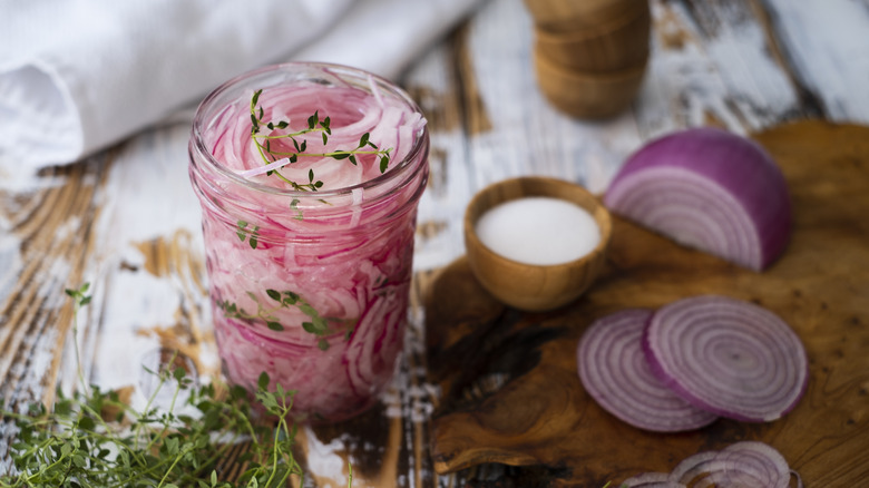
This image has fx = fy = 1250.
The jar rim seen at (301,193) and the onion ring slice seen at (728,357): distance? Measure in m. Around 0.188 meters.
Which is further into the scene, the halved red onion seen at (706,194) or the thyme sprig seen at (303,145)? The halved red onion.
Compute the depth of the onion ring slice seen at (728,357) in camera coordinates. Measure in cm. Around 48.8 centimeters.
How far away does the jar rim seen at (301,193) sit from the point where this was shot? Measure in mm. Around 407 millimeters.
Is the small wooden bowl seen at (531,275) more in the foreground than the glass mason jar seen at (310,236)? No.
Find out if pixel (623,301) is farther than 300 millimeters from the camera Yes.
